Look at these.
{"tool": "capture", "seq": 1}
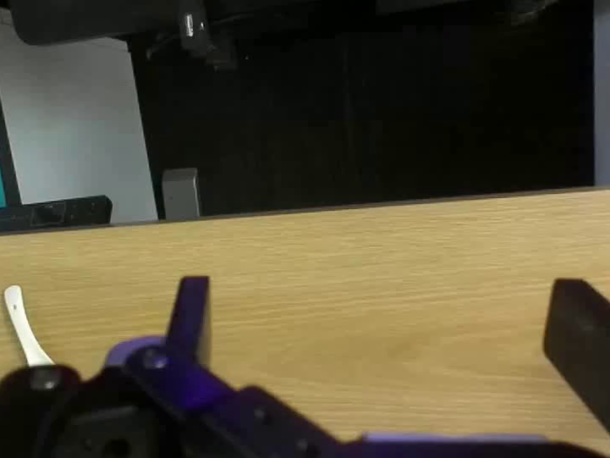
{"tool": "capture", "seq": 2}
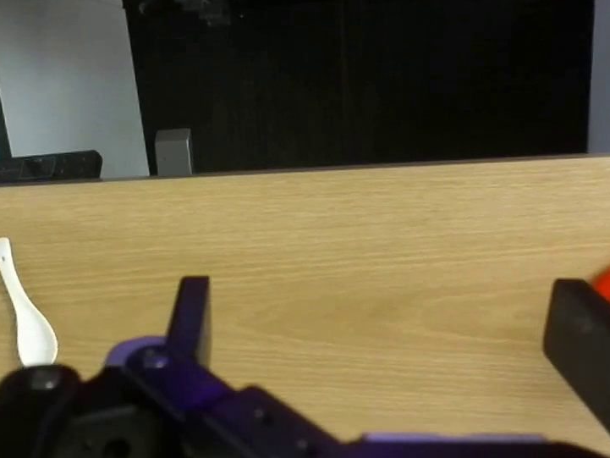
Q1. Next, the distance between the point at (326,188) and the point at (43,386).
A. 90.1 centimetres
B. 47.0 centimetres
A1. B. 47.0 centimetres

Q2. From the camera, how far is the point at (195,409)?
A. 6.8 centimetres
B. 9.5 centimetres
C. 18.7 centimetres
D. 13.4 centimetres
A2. B. 9.5 centimetres

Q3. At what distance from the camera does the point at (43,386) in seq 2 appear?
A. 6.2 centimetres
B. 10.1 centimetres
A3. B. 10.1 centimetres

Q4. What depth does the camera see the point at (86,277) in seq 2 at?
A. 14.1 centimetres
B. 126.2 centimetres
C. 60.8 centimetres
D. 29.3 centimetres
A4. C. 60.8 centimetres

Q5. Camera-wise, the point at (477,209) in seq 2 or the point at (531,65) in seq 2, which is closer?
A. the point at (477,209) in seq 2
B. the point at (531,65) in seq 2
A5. A. the point at (477,209) in seq 2

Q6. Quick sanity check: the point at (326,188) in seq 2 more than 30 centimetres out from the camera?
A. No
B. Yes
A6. B. Yes

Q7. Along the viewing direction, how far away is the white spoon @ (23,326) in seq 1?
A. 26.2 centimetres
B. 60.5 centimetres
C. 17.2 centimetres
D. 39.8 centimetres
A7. B. 60.5 centimetres

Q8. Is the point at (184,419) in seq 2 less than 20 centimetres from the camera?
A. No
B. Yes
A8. B. Yes

